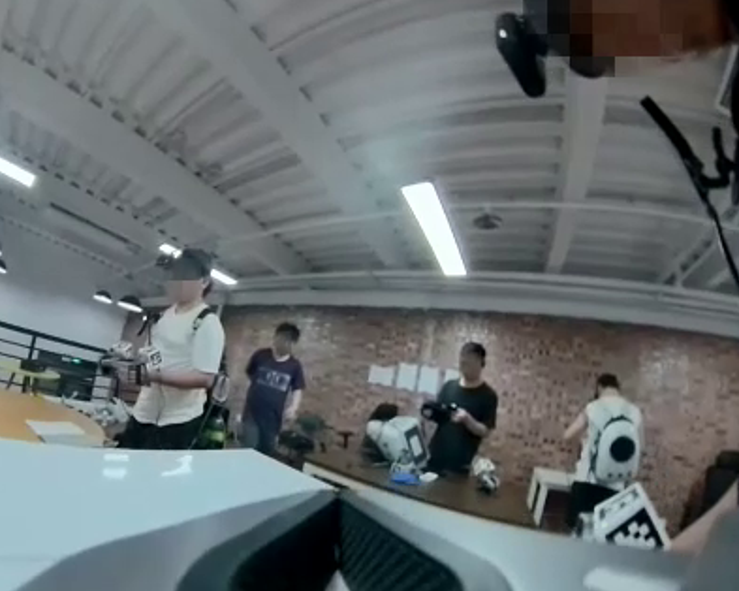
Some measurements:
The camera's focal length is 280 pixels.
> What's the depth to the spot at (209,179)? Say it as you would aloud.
Two hundred fifty centimetres
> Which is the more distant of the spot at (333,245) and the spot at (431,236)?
The spot at (333,245)
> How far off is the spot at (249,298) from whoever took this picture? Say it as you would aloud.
Four hundred forty-four centimetres
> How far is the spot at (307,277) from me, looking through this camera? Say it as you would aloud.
Three hundred forty-nine centimetres
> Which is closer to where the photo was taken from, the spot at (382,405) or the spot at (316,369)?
The spot at (382,405)
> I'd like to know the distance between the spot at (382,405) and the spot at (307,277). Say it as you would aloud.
One hundred seventy-eight centimetres
